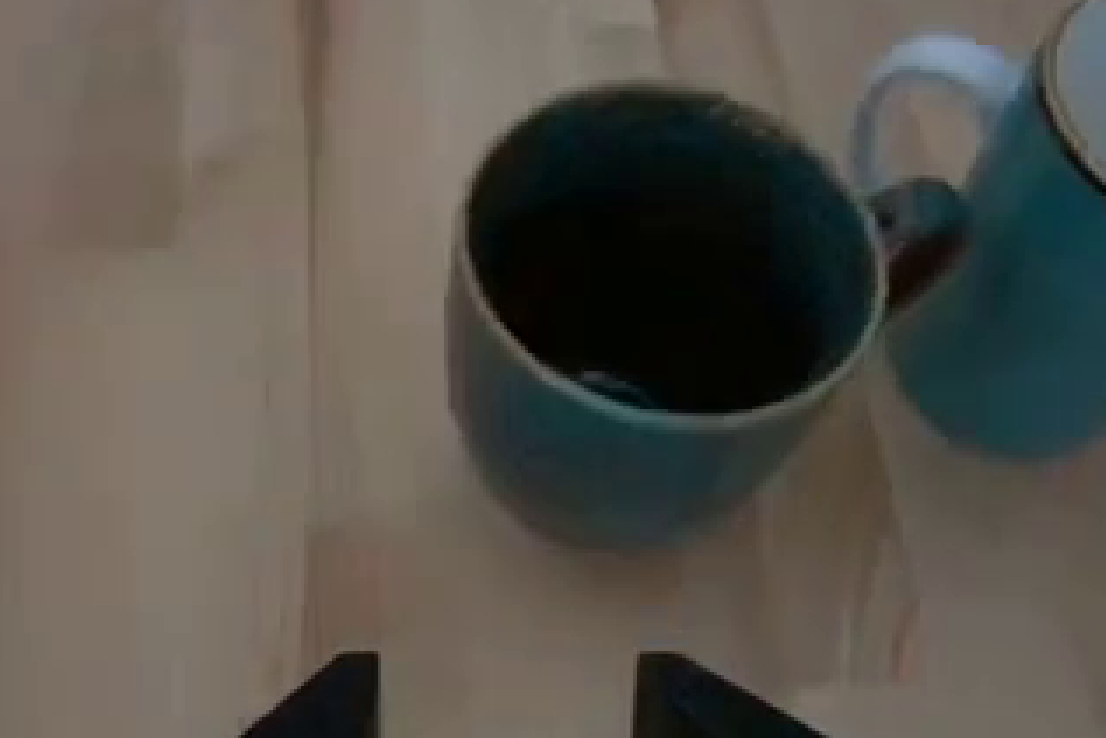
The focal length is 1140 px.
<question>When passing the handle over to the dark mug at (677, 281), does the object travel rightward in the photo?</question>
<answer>No</answer>
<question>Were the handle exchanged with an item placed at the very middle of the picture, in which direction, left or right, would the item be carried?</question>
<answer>Right</answer>
